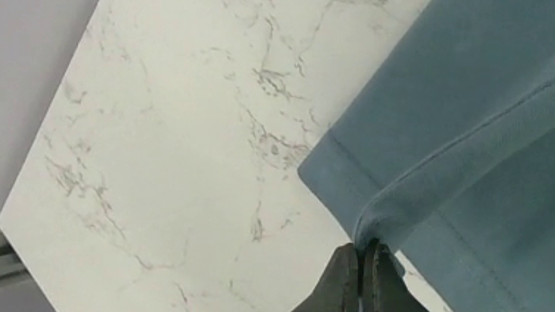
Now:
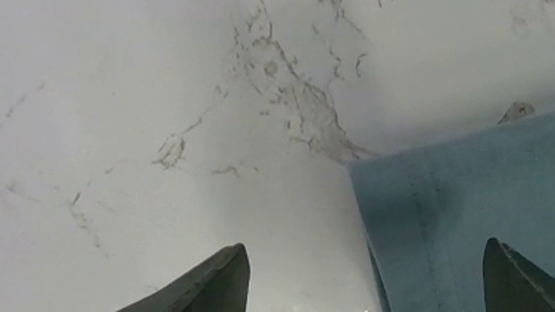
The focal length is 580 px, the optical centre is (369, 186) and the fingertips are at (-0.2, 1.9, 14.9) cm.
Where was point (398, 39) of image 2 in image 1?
[322, 87]
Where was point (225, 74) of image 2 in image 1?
[257, 167]
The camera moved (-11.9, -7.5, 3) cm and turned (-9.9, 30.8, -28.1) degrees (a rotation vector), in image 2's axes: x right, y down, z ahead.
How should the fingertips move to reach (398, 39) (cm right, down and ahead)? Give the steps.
Same point in image 1: (322, 87)
Lens distortion: small
Without the rotation = (322, 87) rotated by (9.9, -30.8, 28.1) degrees = (61, -151)
Disparity in x = 61 - 398 = -337 px
Pixels from centre = 61 - 369 = -308 px
Depth = (focal length * move right - pixels from centre * move ahead) / disparity = (580 * (-11.9) - (-308) * 3) / (-337) = (-6902 - (-924)) / (-337) = -5978 / (-337) = 17.7 cm
Right of the camera = (x - centre x) * depth / focal length = (398 - 369) * 17.7 / 580 = 0.9 cm
Down from the camera = (y - centre y) * depth / focal length = (39 - 186) * 17.7 / 580 = -4.5 cm
From the fingertips = (right, down, depth) - fingertips = (0.9, -4.5, 17.7) - (-0.2, 1.9, 14.9) = (1.1, -6.4, 2.8) cm
Between the fingers? no
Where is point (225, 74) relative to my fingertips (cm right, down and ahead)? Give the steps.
Same point in image 1: (257, 167)
Lens distortion: small
Without the rotation = (257, 167) rotated by (9.9, -30.8, 28.1) degrees = (-80, -117)
Disparity in x = -80 - 225 = -305 px
Pixels from centre = -80 - 369 = -449 px
Depth = (focal length * move right - pixels from centre * move ahead) / disparity = (580 * (-11.9) - (-449) * 3) / (-305) = (-6902 - (-1347)) / (-305) = -5555 / (-305) = 18.2 cm
Right of the camera = (x - centre x) * depth / focal length = (225 - 369) * 18.2 / 580 = -4.5 cm
Down from the camera = (y - centre y) * depth / focal length = (74 - 186) * 18.2 / 580 = -3.5 cm
From the fingertips = (right, down, depth) - fingertips = (-4.5, -3.5, 18.2) - (-0.2, 1.9, 14.9) = (-4.3, -5.4, 3.3) cm
Between the fingers? no
